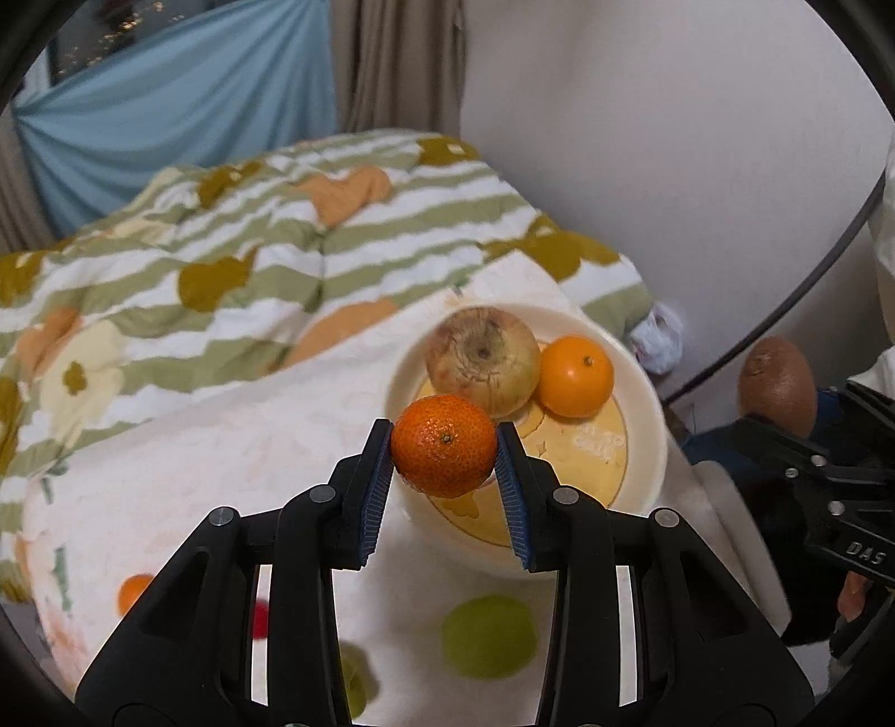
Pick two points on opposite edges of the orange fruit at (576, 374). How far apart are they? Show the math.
Real size ≈ 5.5 cm
Endpoints: (570, 418), (582, 336)
Size in pixels = √((582 - 570)² + (418 - 336)²) = 83 px
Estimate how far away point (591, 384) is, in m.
0.208
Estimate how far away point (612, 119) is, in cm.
58.8
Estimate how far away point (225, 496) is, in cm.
18.5
